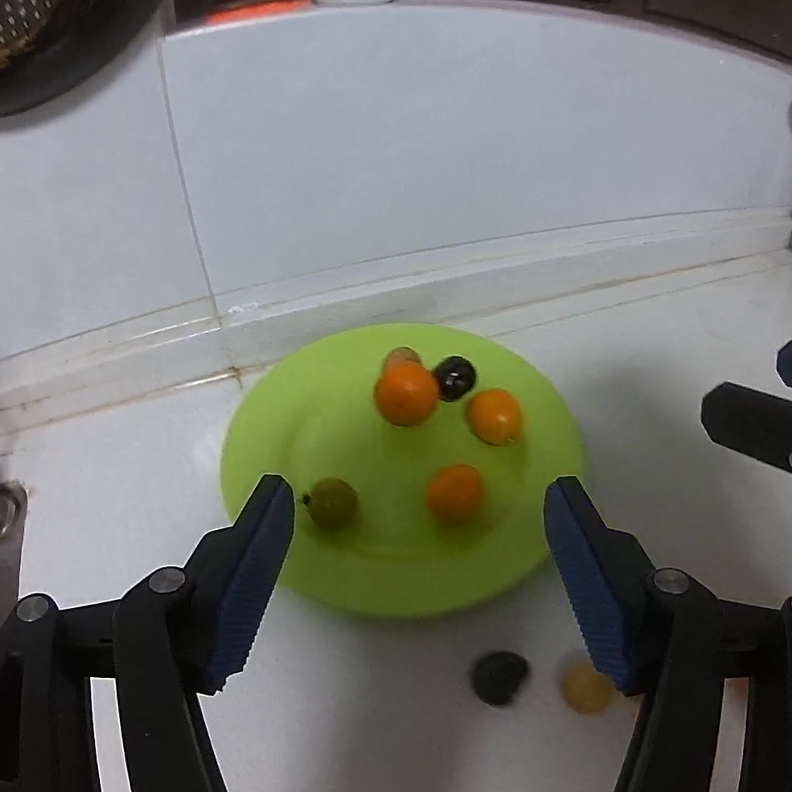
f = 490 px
In a top-bottom mirrored copy of this photo, which side shows the green plate at [263, 447], right or left?
1. left 2. right
Answer:
1
To stop the green fruit at [330, 502] from being pushed sideways into the dark fruit at [454, 377], which side of the green fruit at [330, 502] should a stopper go on, right or left, as the camera sees it?
1. right 2. left
Answer:
1
If I poke the green plate at [263, 447] on its left side, will it slide toward the centre of the photo?
1. no 2. yes
Answer:
2
Which side of the green fruit at [330, 502], right or left from the camera's view, is farther from the dark fruit at [454, 377] for a hand to reach in?
1. right 2. left
Answer:
2
In a coordinate system for this image where y increases upward, would the dark fruit at [454, 377] get a higher y value than the green fruit at [330, 502]?
1. yes 2. no
Answer:
1
